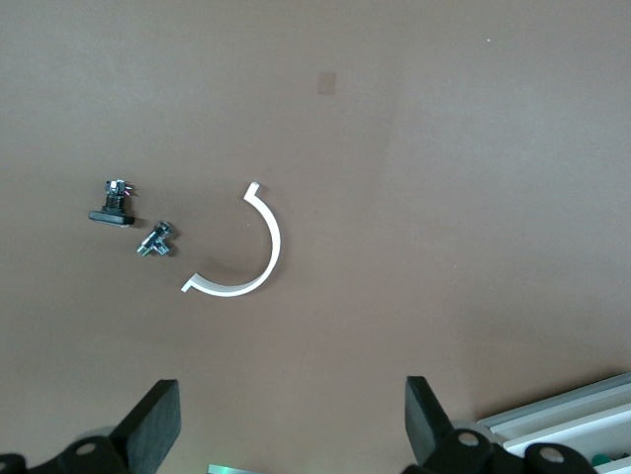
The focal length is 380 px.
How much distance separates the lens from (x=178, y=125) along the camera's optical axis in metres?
0.54

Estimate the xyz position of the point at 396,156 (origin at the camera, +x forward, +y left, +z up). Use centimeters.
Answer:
(53.3, -11.2, 11.1)

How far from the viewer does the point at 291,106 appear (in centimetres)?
52.7

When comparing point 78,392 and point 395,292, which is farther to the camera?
point 78,392

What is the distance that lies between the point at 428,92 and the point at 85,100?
47.7 centimetres

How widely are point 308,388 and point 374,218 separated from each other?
29.6 centimetres

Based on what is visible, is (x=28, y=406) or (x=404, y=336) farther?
(x=28, y=406)

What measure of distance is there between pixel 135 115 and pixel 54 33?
0.15 meters

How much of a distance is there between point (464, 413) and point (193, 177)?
56.0 cm

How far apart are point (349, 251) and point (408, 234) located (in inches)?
3.53

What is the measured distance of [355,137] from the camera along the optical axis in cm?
53.0

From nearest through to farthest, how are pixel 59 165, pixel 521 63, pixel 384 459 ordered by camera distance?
1. pixel 521 63
2. pixel 59 165
3. pixel 384 459

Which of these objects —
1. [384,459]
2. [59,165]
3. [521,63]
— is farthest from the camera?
[384,459]

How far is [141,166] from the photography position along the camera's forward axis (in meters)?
0.56

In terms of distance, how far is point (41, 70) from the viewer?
0.54 m

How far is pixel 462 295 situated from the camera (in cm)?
56.9

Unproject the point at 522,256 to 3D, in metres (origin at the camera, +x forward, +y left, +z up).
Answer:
(0.552, -0.302, -0.029)

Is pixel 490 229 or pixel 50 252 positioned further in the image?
pixel 50 252

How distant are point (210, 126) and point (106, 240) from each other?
239mm

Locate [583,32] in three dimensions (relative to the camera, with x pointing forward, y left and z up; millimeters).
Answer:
(486, -341, 261)

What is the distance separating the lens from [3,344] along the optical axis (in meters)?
0.63

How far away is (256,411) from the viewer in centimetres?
63.1

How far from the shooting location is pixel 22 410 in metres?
0.66
